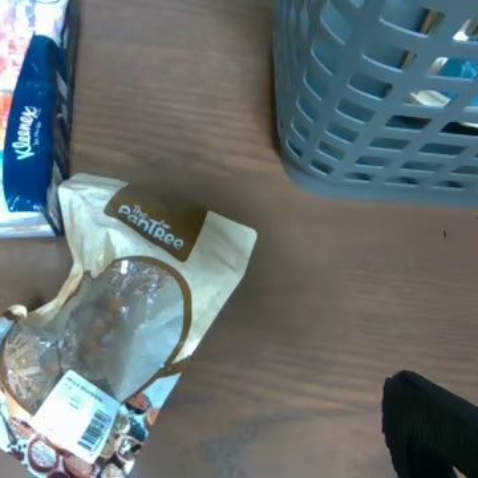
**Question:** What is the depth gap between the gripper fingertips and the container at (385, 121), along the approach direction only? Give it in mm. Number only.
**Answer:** 197

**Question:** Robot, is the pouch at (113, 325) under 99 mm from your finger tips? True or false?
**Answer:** false

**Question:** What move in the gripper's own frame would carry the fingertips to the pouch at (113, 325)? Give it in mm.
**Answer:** 41 left, 107 down, 163 forward

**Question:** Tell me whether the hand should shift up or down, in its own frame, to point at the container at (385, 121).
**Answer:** up

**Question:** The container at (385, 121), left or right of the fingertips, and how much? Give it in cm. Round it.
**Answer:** 13 right

